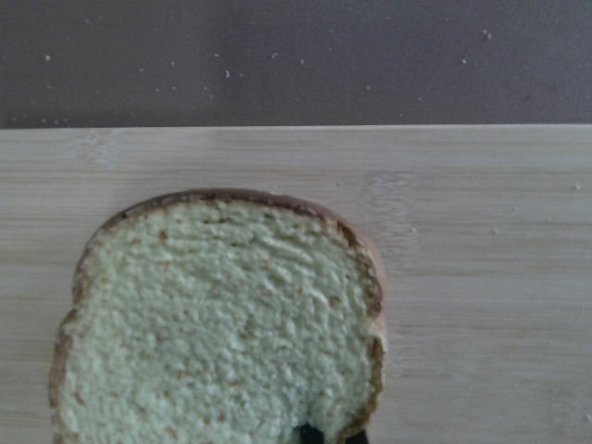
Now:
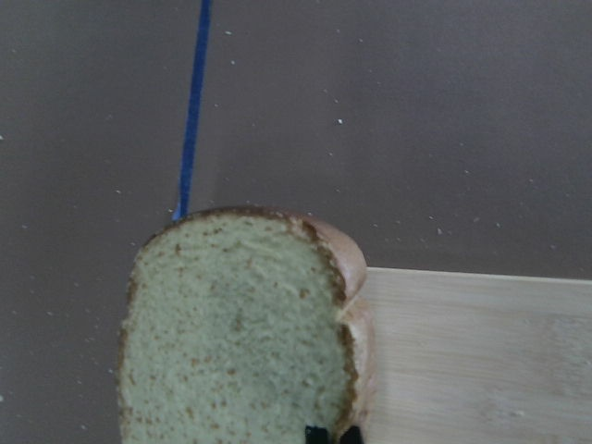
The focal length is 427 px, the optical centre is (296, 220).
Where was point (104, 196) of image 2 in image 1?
out of view
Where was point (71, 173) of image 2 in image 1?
out of view
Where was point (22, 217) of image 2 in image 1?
out of view
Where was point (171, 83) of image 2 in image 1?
out of view
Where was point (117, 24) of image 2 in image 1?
out of view
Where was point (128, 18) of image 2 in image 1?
out of view
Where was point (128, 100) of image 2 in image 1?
out of view
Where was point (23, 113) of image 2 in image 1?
out of view
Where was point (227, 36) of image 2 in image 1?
out of view
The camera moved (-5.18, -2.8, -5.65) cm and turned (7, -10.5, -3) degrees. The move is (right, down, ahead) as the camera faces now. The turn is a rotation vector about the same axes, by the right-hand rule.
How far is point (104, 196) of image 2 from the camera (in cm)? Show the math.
In image 1: out of view, so can't triangulate
Depth ≈ 29.5 cm
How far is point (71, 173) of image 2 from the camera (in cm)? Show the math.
In image 1: out of view, so can't triangulate
Depth ≈ 30.3 cm
